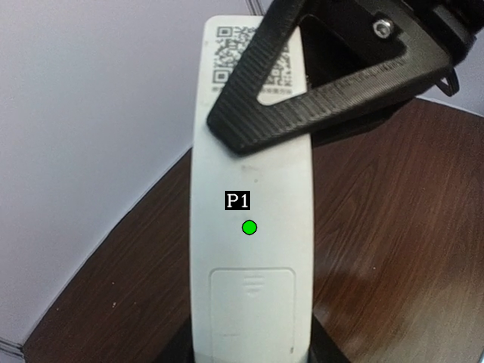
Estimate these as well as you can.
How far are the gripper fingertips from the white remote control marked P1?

0.048 meters

